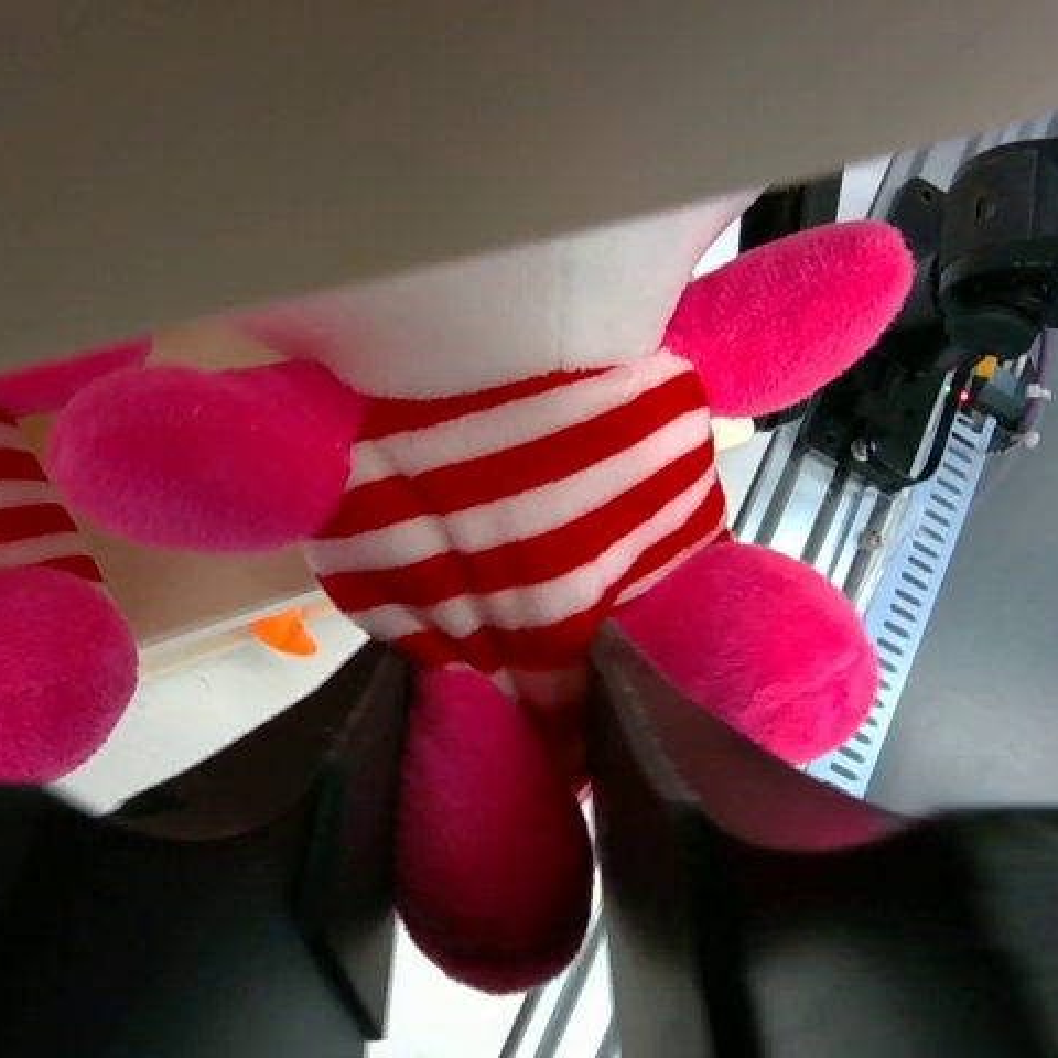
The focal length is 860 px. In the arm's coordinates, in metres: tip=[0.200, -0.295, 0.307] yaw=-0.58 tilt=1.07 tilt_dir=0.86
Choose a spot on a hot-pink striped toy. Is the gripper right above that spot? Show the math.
Hot-pink striped toy: pixel (514, 554)
Going straight down, the gripper lands at: (497, 641)
Offset right in the image ≈ -0.003 m
Offset up in the image ≈ 0.011 m
Image right, in the arm's axes = (cos(yaw), sin(yaw)) = (cos(-0.58), sin(-0.58)) = (0.836, -0.548)
Image up, in the arm's axes = (-sin(yaw), cos(yaw)) = (0.548, 0.836)
Move = offset right * image right + offset up * image up = -0.003 * (0.836, -0.548) + 0.011 * (0.548, 0.836) = (0.004, 0.011) m
Target = tip + move = (0.200, -0.295) + (0.004, 0.011) = (0.204, -0.284) m
Distance to move = sqrt(0.004^2 + 0.011^2) = 0.012 m
Lined up (within 0.02 m)? 0.012 < 0.02, so yes
